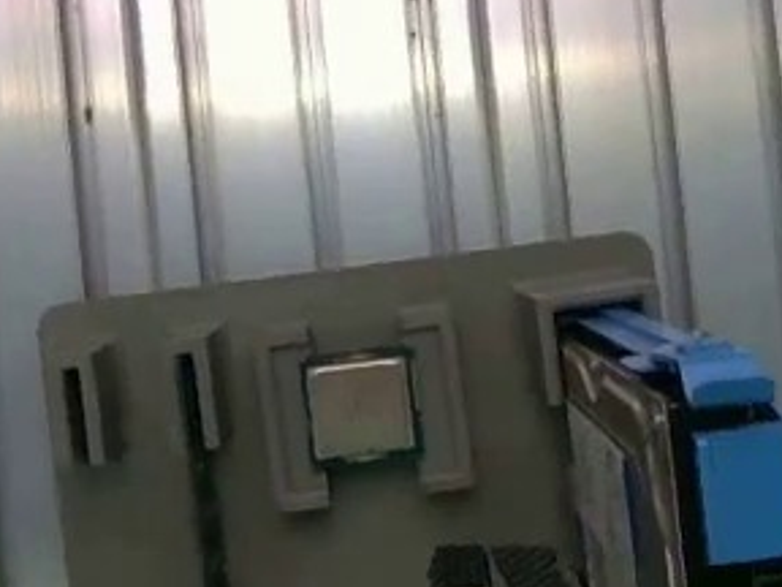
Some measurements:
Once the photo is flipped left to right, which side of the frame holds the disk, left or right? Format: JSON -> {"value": "left"}
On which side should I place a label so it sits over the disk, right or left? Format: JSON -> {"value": "right"}
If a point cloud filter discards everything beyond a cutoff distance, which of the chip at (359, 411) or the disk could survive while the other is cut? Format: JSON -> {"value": "the disk"}
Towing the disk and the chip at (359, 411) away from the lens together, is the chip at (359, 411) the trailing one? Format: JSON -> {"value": "no"}
